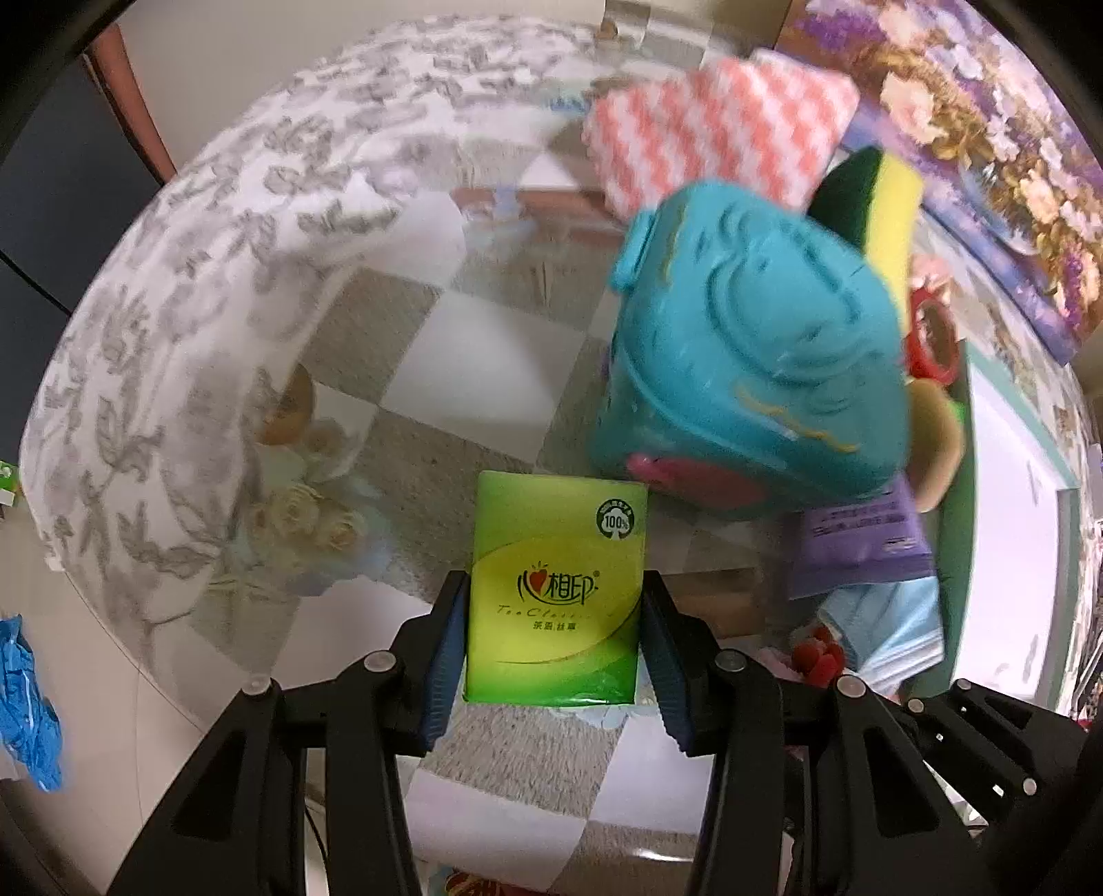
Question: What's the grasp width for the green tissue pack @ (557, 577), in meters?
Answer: 0.04

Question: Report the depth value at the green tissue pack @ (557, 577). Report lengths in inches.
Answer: 4

